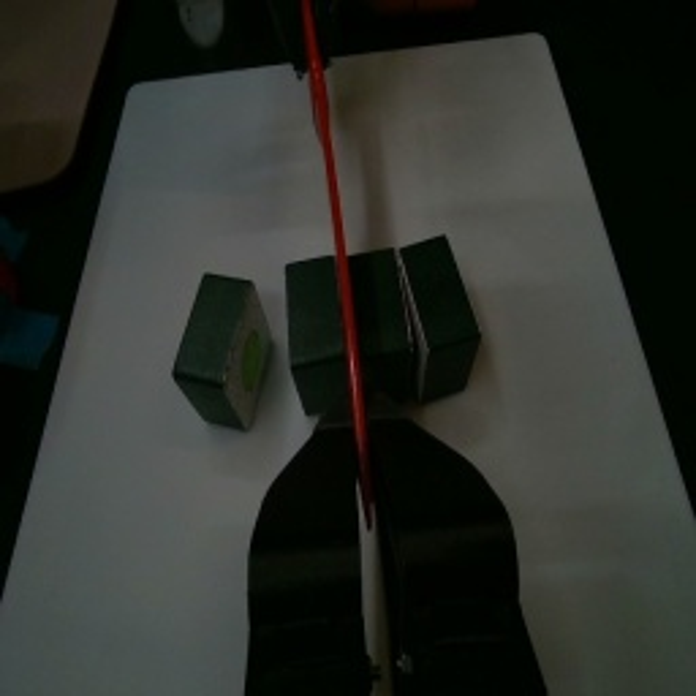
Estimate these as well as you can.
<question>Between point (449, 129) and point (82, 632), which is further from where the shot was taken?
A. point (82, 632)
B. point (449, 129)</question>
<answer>B</answer>
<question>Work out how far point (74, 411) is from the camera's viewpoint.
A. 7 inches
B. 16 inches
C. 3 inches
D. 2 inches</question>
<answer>A</answer>
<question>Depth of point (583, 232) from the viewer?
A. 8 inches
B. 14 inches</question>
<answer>A</answer>
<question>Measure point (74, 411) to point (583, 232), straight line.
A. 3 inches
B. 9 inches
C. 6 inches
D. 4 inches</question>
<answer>B</answer>
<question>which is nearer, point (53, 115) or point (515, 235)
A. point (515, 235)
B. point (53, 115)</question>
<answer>A</answer>
